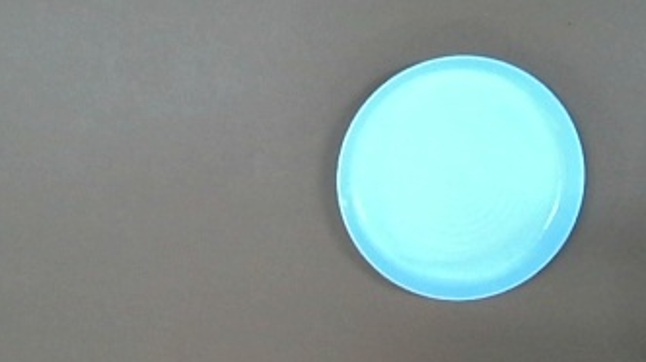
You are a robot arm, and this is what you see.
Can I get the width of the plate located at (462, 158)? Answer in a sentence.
To fit around the plate located at (462, 158), the fingers should spread 0.187 m.
